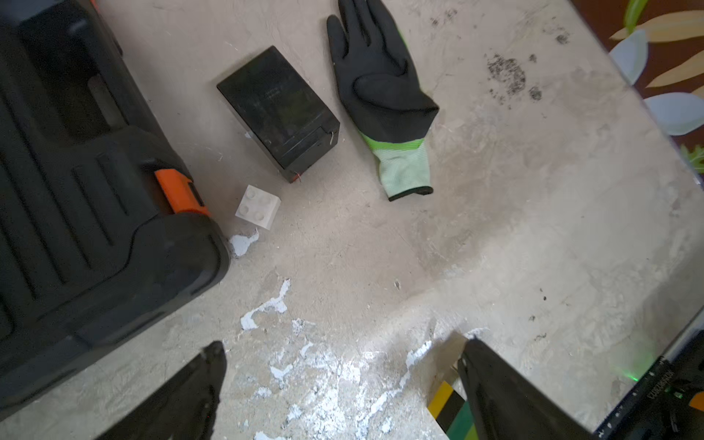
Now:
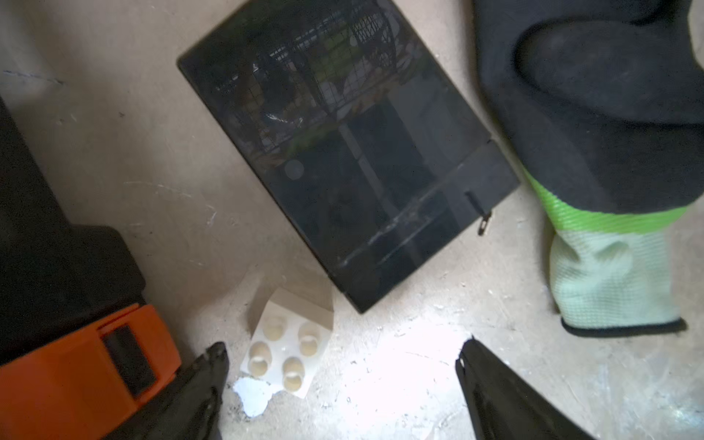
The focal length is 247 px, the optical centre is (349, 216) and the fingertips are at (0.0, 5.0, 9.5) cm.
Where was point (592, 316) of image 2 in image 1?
[395, 189]
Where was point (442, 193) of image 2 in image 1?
[311, 126]
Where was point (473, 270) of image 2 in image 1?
[347, 179]
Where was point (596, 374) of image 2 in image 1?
[412, 227]
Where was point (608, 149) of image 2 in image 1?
[388, 119]
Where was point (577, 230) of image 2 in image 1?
[379, 149]
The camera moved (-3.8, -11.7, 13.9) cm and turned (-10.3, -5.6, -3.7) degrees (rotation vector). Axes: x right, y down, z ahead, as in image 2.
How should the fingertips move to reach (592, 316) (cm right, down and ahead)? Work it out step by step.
Match in image 1: (395, 189)
Lens distortion: small
With the camera's turn undone = (395, 189) rotated by (10.3, 5.6, 3.7) degrees = (426, 145)
Shift in y = 145 - 316 = -171 px
Pixels from centre = 145 - 216 = -71 px
Depth = (focal length · move down - pixels from centre · move ahead) / shift = (247 · (-11.7) - (-71) · 13.9) / (-171) = (-2889.9 - (-986.9)) / (-171) = -1903 / (-171) = 11.1 cm
Right of the camera ≈ 11.0 cm
Down from the camera ≈ 4.2 cm
Offset = (right, down, depth) - fingertips = (11.0, 4.2, 11.1) - (0.0, 5.0, 9.5) = (11.0, -0.8, 1.6) cm
Is that point where the fingertips would close? no
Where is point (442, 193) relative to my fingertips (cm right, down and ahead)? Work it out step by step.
Match in image 1: (311, 126)
Lens distortion: small, but non-square pixels can throw off triangulation
Depth by eye ≈ 8.4 cm
Right of the camera = (x - centre x) · depth / focal length = (442 - 349) · 8.4 / 247 = 3.2 cm
Down from the camera = (y - centre y) · depth / focal length = (193 - 216) · 8.4 / 247 = -0.8 cm
Offset = (right, down, depth) - fingertips = (3.2, -0.8, 8.4) - (0.0, 5.0, 9.5) = (3.2, -5.8, -1.1) cm
Is that point where the fingertips would close? no
